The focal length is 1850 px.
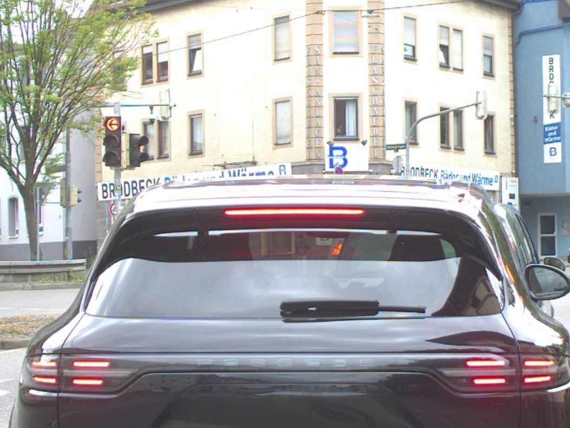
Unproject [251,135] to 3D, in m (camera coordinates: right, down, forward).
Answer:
(-1.32, -3.08, 73.04)

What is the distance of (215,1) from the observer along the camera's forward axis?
75175mm

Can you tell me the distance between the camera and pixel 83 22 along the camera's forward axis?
50.3 meters

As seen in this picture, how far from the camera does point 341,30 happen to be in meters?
69.2

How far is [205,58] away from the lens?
75768mm

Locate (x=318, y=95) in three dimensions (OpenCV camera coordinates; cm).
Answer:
(124, -442, 6950)

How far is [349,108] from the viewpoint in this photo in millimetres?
69010

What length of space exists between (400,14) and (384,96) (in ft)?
10.5

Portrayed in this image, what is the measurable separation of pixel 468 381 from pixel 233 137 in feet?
225

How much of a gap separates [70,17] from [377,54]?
1798 cm

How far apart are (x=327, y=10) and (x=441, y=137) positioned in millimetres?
6997

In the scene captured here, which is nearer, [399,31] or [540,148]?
[399,31]

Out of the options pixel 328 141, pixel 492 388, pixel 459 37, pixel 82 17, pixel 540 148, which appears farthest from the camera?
pixel 540 148

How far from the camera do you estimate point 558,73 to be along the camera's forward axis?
256 feet

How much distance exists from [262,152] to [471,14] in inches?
401

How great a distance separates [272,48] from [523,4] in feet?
39.2

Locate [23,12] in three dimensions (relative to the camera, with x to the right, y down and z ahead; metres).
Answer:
(-7.38, -5.65, 52.73)

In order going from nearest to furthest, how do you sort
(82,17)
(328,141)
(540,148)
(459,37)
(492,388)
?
(492,388) → (82,17) → (328,141) → (459,37) → (540,148)

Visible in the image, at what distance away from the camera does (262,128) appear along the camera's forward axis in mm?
72387

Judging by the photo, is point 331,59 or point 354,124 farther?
point 354,124

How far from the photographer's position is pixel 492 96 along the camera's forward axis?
75.7 metres

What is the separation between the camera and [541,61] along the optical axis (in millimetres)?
78497

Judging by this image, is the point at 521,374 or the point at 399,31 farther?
the point at 399,31
